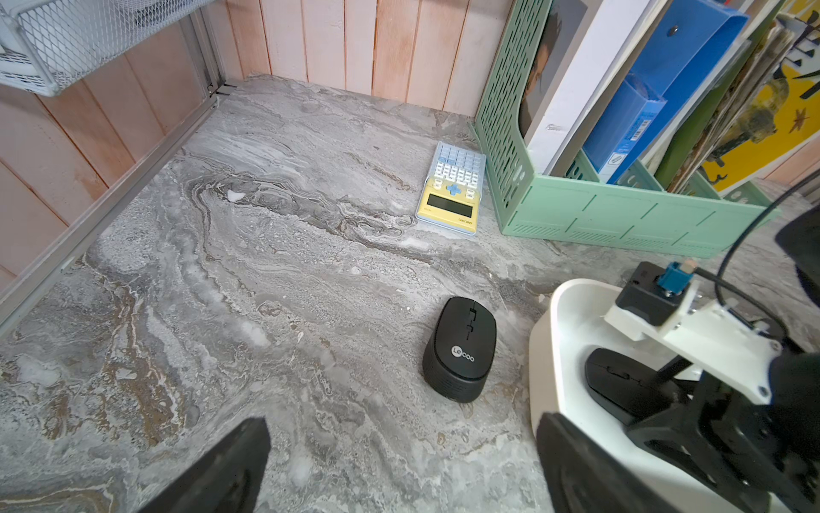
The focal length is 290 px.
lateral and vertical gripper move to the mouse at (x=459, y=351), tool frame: 4.8 cm to the right, then 8.5 cm down
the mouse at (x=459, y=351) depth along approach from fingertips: 12.3 cm
